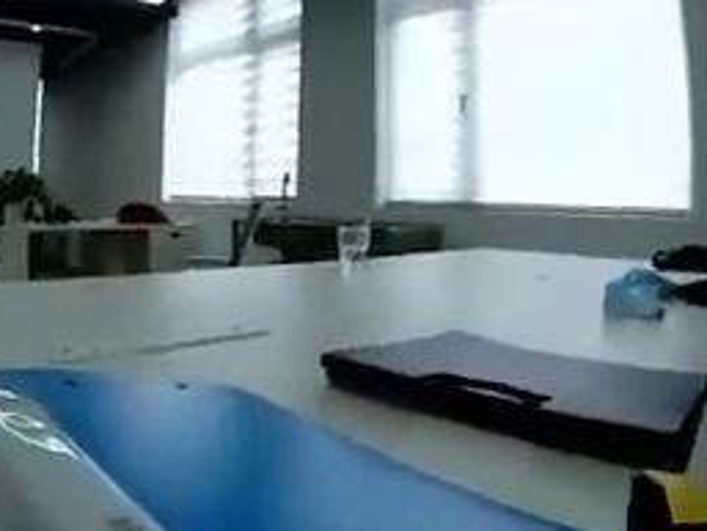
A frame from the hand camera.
What's the distance from my viewpoint to the flat black folder located at (521,392), in mm? Format: JSON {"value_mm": 462}
Point (614,507) — depth, in mm? Format: JSON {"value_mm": 308}
Find the depth of point (499,477). Use mm. Format: JSON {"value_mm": 364}
Does point (265,339) fall at a range of less than 1000 mm from the camera? Format: JSON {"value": true}
What's the range from the camera to point (458,518), in mm? Format: JSON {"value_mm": 283}
Not the pixel distance, the real one: how far is point (540,67) from the flat black folder located at (521,392), in mm? Format: JSON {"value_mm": 2507}
How much distance lies between point (265,339) and point (499,477), point to point, in mm? Format: JSON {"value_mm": 427}
Point (540,67): how much farther than point (97,293), in mm? Format: JSON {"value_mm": 1604}
